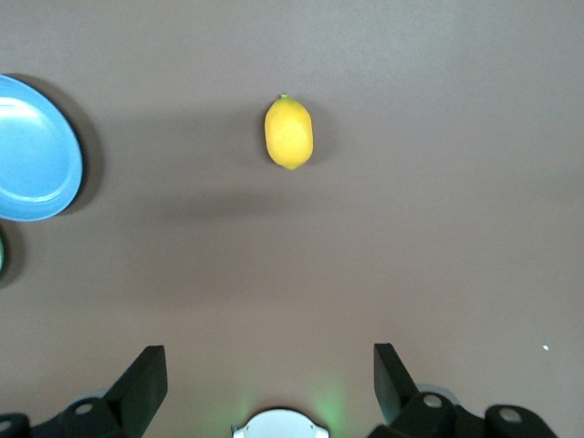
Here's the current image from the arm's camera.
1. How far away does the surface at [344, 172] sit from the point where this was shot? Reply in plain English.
The camera is separated from the surface at [344, 172] by 49.6 centimeters.
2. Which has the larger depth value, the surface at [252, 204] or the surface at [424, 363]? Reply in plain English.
From the camera's viewpoint, the farther of the surface at [252, 204] and the surface at [424, 363] is the surface at [424, 363].
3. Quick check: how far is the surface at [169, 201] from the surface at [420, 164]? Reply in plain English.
The actual distance between the surface at [169, 201] and the surface at [420, 164] is close to 36.2 centimeters.
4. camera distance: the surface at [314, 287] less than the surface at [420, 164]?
No
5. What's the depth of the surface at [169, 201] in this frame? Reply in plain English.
The distance from the camera to the surface at [169, 201] is 51.5 centimeters.
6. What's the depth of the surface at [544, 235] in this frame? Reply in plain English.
Relative to the camera, the surface at [544, 235] sits at a depth of 52.8 centimeters.
